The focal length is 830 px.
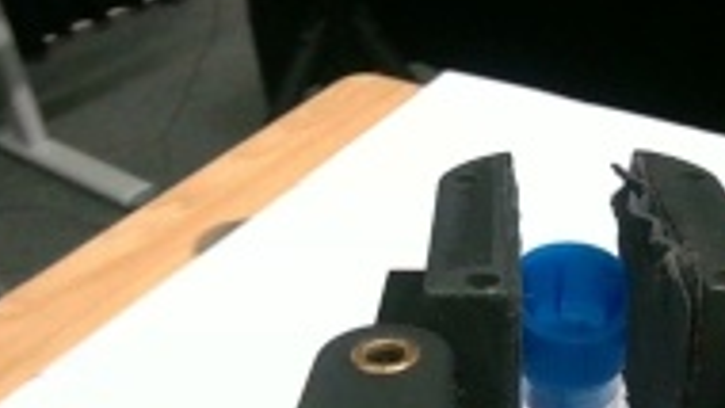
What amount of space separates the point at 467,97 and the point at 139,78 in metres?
1.722

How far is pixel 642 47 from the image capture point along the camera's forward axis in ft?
3.906

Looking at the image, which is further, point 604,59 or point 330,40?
point 330,40

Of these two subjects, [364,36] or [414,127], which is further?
[364,36]

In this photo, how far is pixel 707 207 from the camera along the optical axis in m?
0.083

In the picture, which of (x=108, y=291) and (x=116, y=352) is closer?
(x=116, y=352)

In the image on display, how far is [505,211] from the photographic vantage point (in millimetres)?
89

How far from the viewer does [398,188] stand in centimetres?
56.0

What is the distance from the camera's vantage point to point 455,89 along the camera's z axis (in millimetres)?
674

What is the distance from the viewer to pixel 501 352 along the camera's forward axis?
0.076m

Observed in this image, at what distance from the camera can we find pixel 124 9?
2535mm

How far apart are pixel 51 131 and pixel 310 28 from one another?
74.4cm

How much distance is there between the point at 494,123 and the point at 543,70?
0.773m

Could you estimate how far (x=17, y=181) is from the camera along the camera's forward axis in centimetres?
184.3

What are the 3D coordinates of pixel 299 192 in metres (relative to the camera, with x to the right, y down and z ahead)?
(-0.039, -0.008, 0.569)

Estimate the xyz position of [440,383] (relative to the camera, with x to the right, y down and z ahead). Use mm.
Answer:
(7, 15, 67)

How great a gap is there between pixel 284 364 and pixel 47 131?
1745 mm
